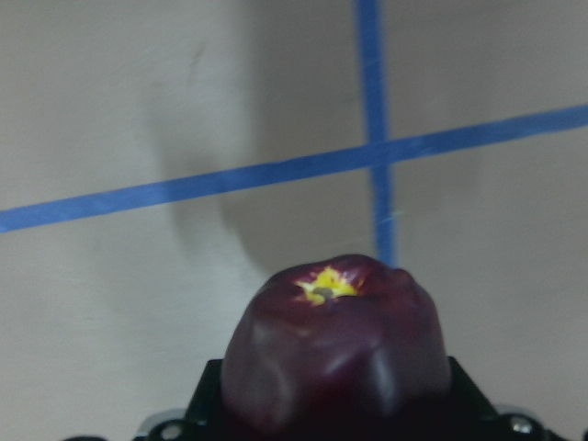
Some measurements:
Question: How much distance separates the camera from the spot at pixel (543, 147) in centimeters? Reply in plain English.
Answer: The camera sees the spot at pixel (543, 147) at a depth of 20.5cm.

Question: What distance is the spot at pixel (323, 349) from the camera at in centimeters? Reply in plain English.
Answer: Along the camera's viewing axis, the spot at pixel (323, 349) is 14.2cm out.

Question: Estimate the distance from the camera to the spot at pixel (196, 181). (Unit: centimeters) Reply in plain English.
Answer: The photo places the spot at pixel (196, 181) at a depth of 19.5cm.

Question: The spot at pixel (292, 347) or the spot at pixel (20, 330), which one's closer? Reply in plain English.
Answer: Looking at the spot at pixel (20, 330) and the spot at pixel (292, 347), the camera sits closer to the spot at pixel (292, 347).

Question: Which is nearer to us in this shot, the spot at pixel (277, 361) or the spot at pixel (329, 107)? Reply in plain English.
Answer: Checking the spot at pixel (277, 361) against the spot at pixel (329, 107), the one with less depth is the spot at pixel (277, 361).

Question: How much distance lies between the spot at pixel (323, 349) and the spot at pixel (277, 361), point to point in centimeters? Reply in plain English.
Answer: The vector from the spot at pixel (323, 349) to the spot at pixel (277, 361) has a length of 1.6cm.

